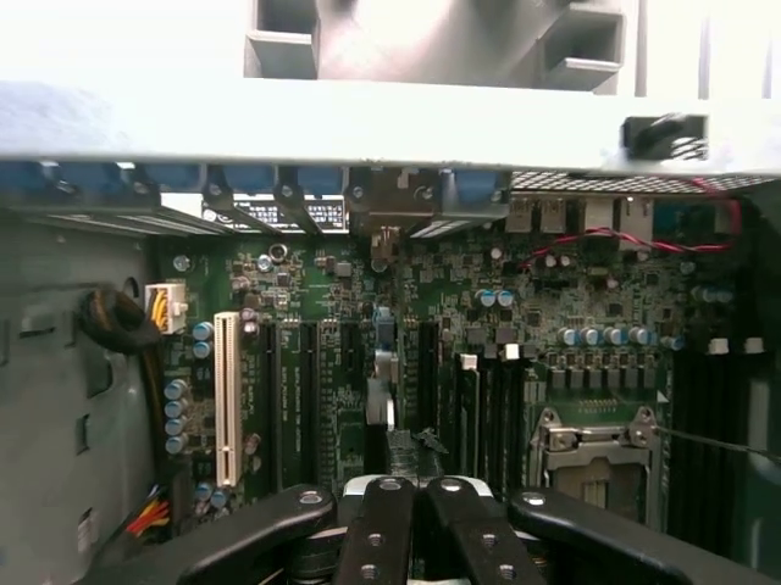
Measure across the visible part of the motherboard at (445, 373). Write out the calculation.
True size ~ 27.2 cm
Edges: (166, 370), (670, 376)
Apparent size = sqrt((670 - 166)**2 + (376 - 370)**2) = 504 px
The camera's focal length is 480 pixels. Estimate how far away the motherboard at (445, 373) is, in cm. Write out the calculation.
Distance from the camera = focal length * true size / apparent size = 480 * 27.2 / 504 = 25.9 cm
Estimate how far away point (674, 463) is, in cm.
26.9
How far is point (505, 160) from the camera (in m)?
0.10
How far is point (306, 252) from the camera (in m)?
0.25
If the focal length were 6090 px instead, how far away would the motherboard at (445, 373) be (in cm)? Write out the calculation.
Distance from the camera = focal length * true size / apparent size = 6090 * 27.2 / 504 = 328.7 cm
